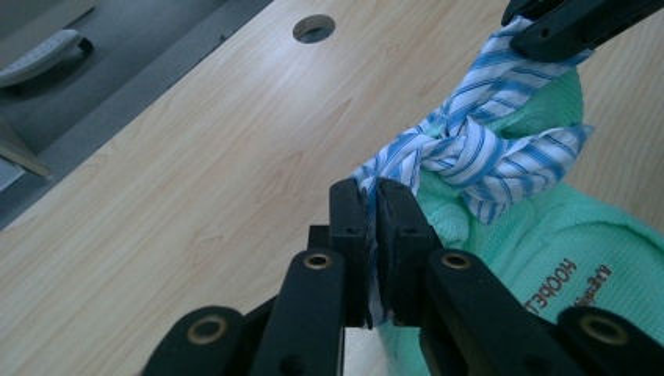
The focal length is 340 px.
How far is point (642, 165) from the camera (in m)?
0.245
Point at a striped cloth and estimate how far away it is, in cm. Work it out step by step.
Location: (498, 168)
Edge pixels: (447, 100), (539, 192)
Size in the image = √((539 - 447)² + (192 - 100)²) = 130 px
Physical size ≈ 4.3 cm
Depth = focal length · physical size / size in the image = 340 · 4.3 / 130 = 11.2 cm
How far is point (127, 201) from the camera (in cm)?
31.2
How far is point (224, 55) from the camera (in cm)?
38.4
